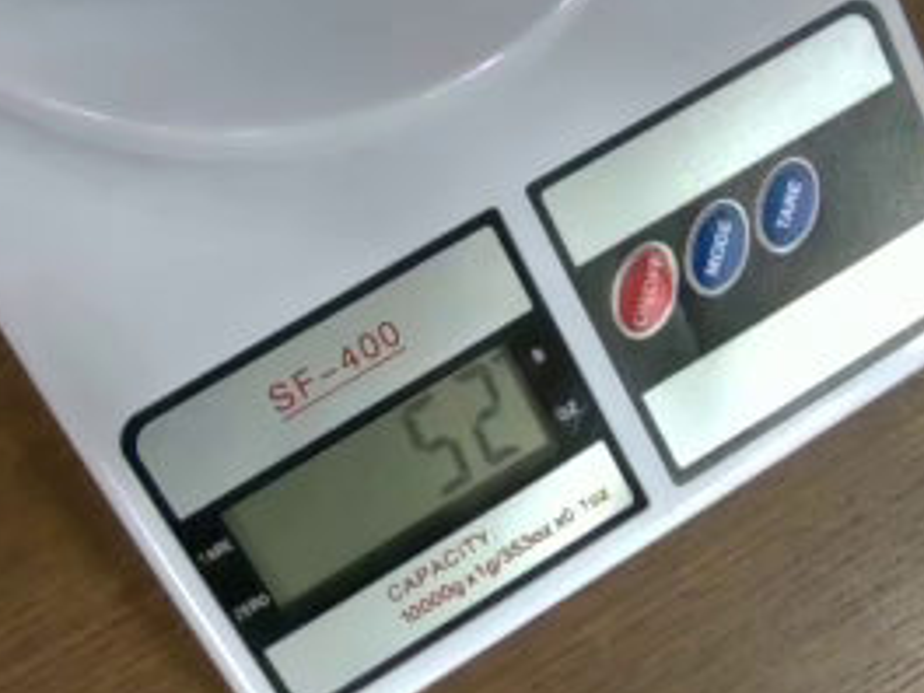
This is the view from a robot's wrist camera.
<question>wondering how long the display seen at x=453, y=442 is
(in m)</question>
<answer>0.051</answer>
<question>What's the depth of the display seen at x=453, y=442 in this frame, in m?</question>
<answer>0.181</answer>
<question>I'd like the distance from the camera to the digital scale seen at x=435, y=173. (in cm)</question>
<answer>17.5</answer>
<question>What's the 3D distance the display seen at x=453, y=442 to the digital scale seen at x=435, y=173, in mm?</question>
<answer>42</answer>
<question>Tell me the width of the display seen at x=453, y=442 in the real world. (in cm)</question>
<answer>1.8</answer>
